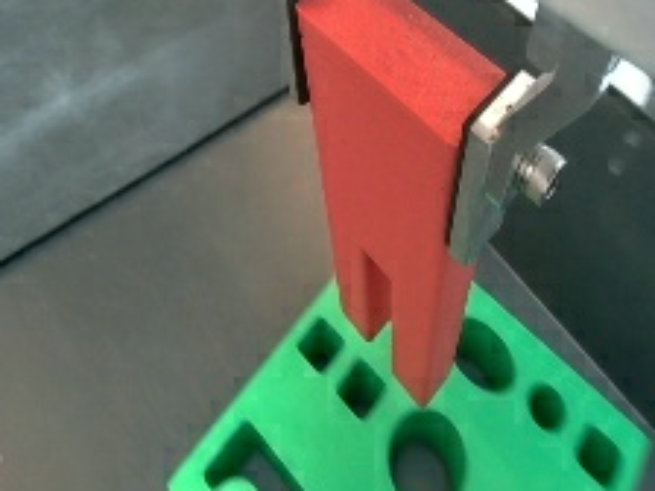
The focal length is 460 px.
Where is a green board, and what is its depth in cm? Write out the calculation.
Pixel: (516, 486)
Edges: (197, 447), (647, 447)
Apparent span = 647 − 197 = 450 px
Real span ≈ 30.3 cm
Distance = focal length × real span / apparent span = 460 × 30.3 / 450 = 31.0 cm
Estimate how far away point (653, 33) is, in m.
0.066
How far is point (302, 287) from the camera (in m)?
0.413
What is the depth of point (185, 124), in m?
0.477
